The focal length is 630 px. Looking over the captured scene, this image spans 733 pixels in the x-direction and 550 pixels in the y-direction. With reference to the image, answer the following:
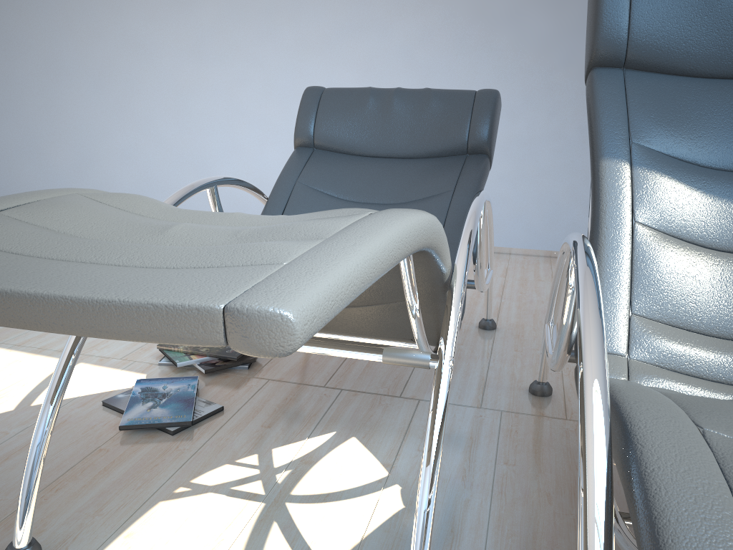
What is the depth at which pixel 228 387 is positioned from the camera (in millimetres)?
2020

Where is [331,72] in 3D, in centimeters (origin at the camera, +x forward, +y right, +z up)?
(411, -23, 131)

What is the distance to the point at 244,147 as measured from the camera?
14.4 feet

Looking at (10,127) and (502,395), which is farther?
(10,127)

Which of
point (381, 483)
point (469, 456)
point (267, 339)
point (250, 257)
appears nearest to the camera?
point (267, 339)

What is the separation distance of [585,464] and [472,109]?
176 cm

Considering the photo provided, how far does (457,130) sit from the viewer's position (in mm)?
2199

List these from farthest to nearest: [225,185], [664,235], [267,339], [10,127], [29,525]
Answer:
[10,127] → [225,185] → [664,235] → [29,525] → [267,339]

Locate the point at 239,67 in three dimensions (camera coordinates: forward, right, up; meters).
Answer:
(4.26, -0.85, 1.39)

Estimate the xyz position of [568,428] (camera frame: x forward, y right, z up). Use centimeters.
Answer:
(181, 58, -44)

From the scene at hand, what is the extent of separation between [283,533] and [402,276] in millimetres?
654

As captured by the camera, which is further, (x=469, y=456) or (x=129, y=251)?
(x=469, y=456)

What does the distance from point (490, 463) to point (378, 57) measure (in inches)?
120

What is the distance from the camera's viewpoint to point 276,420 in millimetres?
1814

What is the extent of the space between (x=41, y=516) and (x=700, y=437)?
131cm

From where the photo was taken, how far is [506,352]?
7.82 ft

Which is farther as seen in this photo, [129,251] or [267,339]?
[129,251]

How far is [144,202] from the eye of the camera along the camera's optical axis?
1.13 meters

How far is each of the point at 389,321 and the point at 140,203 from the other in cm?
63

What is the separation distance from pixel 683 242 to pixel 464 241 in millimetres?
451

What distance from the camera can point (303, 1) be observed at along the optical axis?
405cm

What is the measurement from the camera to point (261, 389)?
2.01m

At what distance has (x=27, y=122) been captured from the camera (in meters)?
4.77
